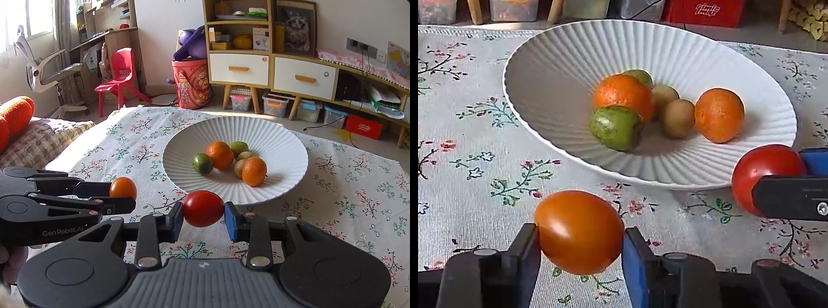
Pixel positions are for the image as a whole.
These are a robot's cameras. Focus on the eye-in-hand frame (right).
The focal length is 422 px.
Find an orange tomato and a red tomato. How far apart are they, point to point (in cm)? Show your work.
Orange tomato: at (579, 231), depth ≈ 14.4 cm
Red tomato: at (763, 169), depth ≈ 17.0 cm
Gap in the image plane ≈ 8.2 cm
Depth gap = 17.0 − 14.4 = 2.6 cm
Straight-line distance = √(gap in the image plane² + depth gap²) = √(8.2² + 2.6²) = 8.6 cm
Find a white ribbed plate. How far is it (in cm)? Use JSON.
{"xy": [548, 81], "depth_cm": 30.1}
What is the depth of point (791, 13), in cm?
149.2
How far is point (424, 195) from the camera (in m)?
0.230
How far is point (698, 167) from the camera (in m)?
0.244
